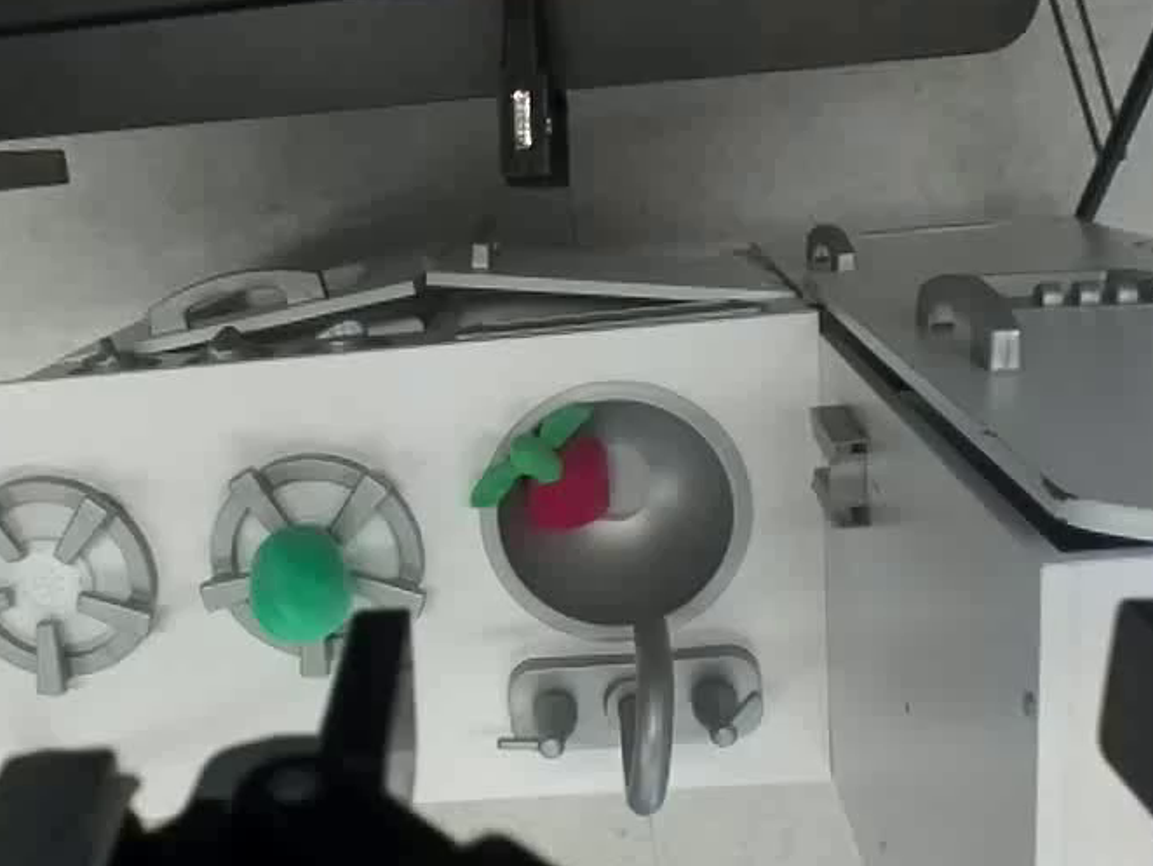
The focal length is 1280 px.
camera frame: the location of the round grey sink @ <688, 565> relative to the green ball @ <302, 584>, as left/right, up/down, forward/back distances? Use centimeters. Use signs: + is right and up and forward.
(+22.3, +0.9, +6.1)
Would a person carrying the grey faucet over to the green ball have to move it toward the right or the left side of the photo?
left
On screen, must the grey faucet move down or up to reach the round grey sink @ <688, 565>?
up
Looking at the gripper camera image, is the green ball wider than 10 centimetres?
no
